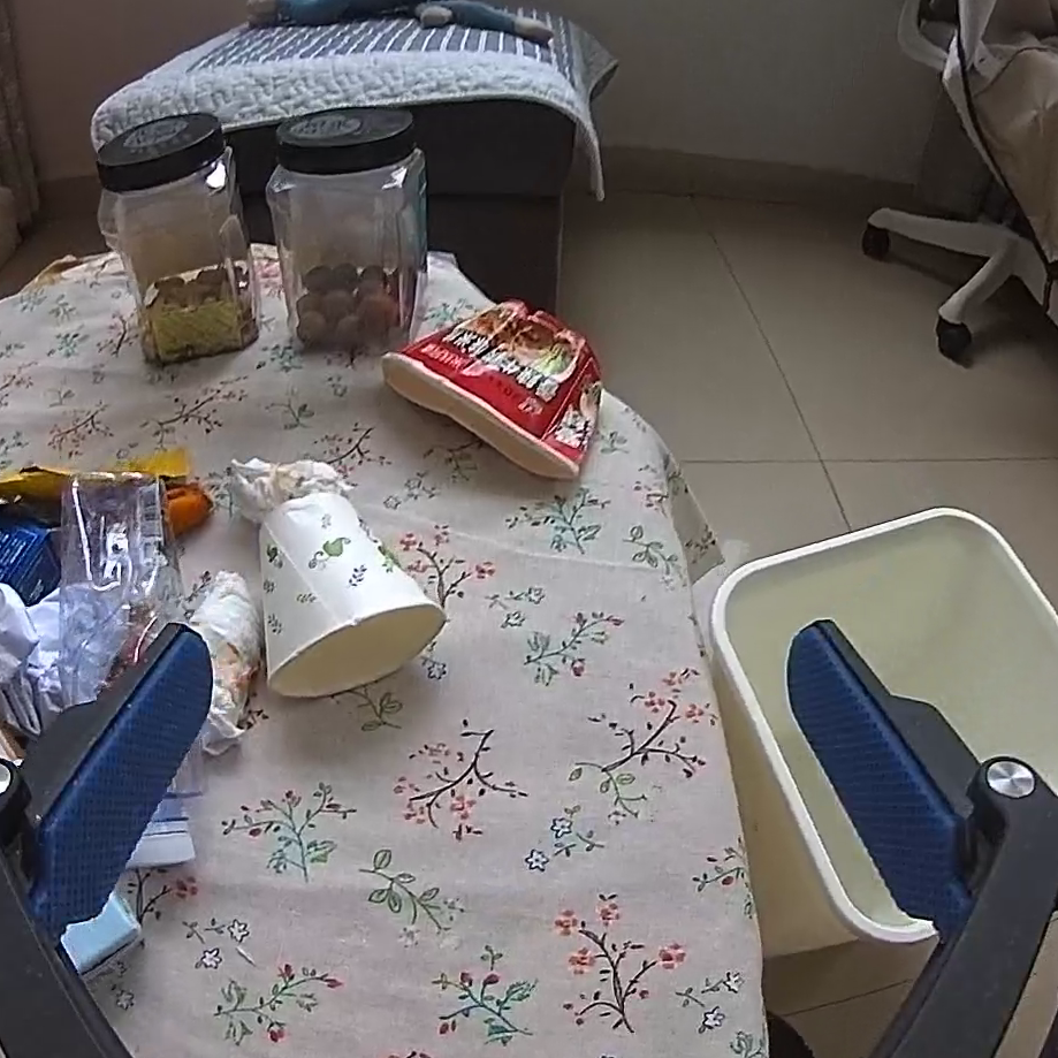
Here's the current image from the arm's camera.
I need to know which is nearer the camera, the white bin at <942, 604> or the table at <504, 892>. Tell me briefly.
I'd say the table.

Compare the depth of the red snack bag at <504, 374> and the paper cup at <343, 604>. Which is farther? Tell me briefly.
The red snack bag is the farther one.

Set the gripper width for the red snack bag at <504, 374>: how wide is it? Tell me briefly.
That'd be about 0.119m.

